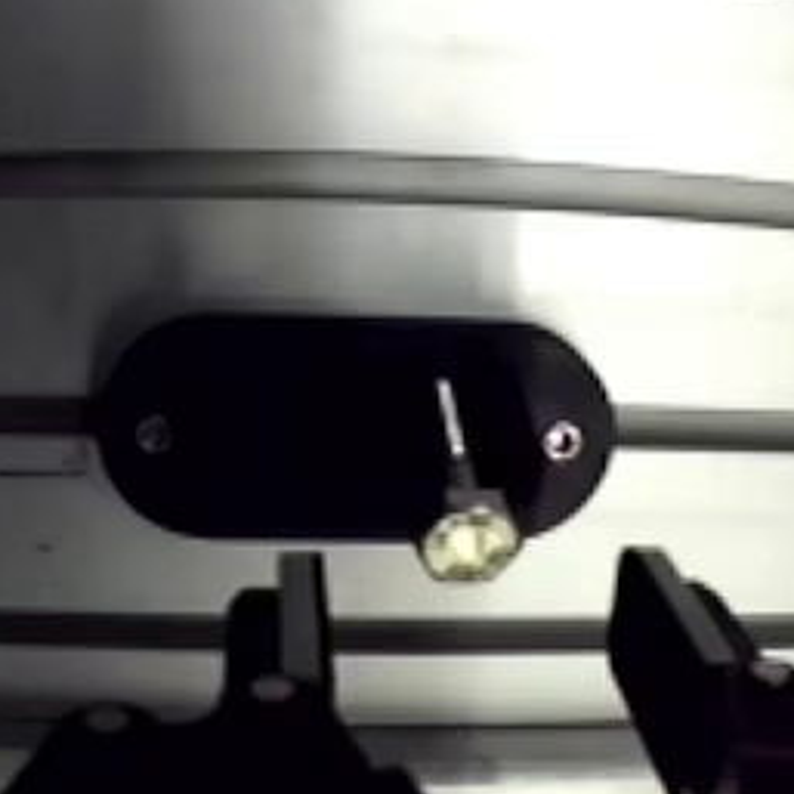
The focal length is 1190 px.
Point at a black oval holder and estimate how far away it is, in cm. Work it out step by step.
Location: (261, 415)
Opposite edges: (91, 427), (613, 427)
Apparent size = 613 − 91 = 522 px
Actual size ≈ 10.5 cm
Distance = focal length × actual size ÷ apparent size = 1190 × 10.5 ÷ 522 = 23.9 cm
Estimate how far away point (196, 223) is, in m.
0.227
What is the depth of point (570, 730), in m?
0.270
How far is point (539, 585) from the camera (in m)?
0.256
